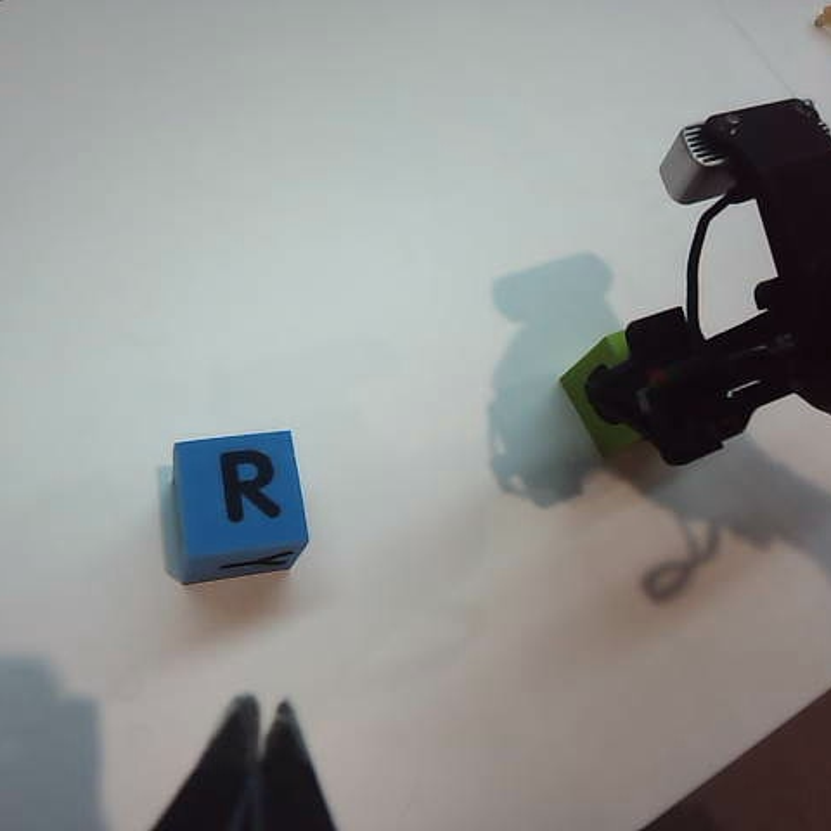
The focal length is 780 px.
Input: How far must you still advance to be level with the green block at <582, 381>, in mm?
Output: 321 mm.
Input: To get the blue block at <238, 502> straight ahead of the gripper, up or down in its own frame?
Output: Down.
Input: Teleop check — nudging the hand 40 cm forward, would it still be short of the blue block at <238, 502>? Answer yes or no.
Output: No.
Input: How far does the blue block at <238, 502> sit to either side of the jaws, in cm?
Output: Left by 3.6 cm.
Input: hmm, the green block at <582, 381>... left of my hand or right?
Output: Right.
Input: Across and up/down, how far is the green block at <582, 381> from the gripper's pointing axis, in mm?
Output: Right by 137 mm and down by 111 mm.
